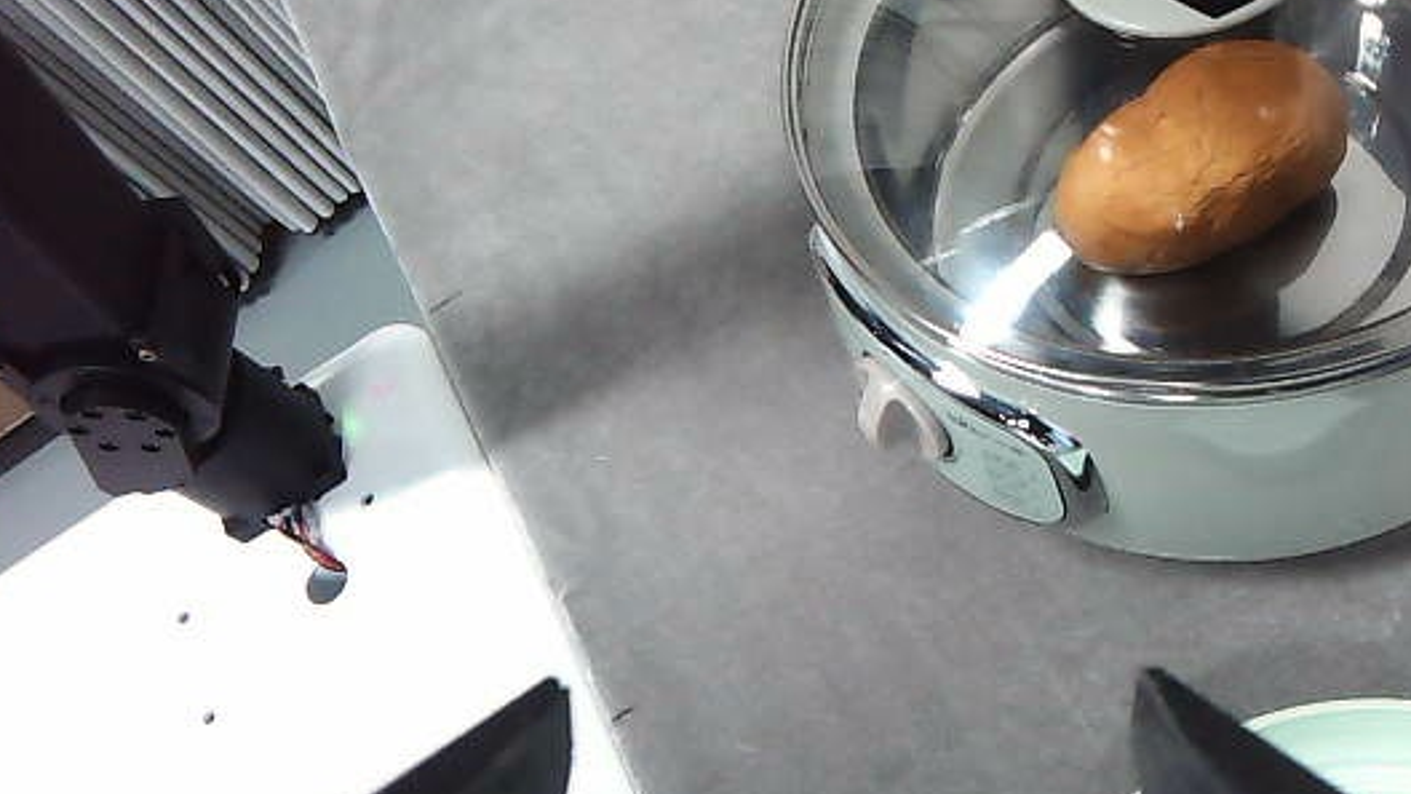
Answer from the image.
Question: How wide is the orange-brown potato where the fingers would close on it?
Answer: Approx. 6 cm

